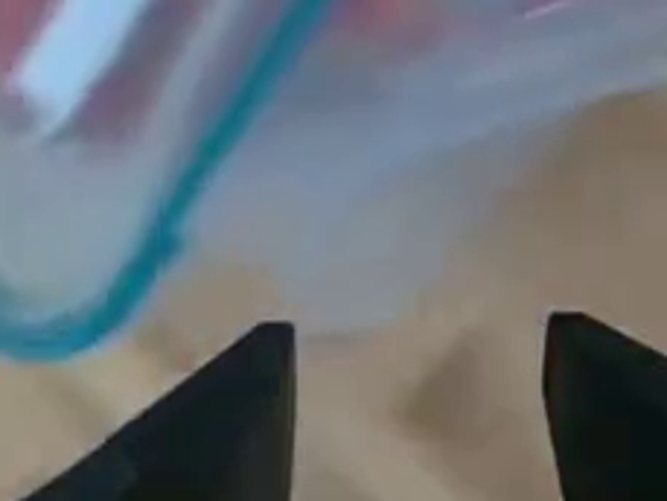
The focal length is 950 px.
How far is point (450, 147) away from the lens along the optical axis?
199 mm

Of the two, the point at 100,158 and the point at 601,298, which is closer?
the point at 601,298

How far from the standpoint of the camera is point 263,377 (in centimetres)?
8.5

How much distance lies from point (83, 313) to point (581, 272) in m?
0.128

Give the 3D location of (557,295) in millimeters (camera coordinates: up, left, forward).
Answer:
(-9, -47, 198)

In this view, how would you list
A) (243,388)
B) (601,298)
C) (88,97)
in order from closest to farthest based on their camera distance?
(243,388) < (601,298) < (88,97)

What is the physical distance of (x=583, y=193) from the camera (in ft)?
0.624

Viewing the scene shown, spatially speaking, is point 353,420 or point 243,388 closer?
point 243,388

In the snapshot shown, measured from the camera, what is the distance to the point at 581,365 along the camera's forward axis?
0.306 feet

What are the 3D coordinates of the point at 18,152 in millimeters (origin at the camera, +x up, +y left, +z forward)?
(25, 81, 243)

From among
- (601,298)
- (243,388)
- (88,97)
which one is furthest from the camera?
(88,97)

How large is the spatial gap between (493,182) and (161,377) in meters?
0.101

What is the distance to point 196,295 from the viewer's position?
0.233 m

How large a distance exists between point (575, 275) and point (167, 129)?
100 mm

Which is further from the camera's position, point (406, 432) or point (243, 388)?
point (406, 432)

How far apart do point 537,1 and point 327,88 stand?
0.049m

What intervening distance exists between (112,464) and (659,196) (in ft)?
0.466

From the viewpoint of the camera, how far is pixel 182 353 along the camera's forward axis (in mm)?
238

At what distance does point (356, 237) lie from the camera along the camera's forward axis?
0.212 m

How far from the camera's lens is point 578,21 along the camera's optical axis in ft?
0.597

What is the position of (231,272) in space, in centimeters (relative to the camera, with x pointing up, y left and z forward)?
(-0.5, 2.4, 22.7)

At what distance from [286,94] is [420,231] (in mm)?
43

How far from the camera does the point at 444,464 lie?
8.58 inches
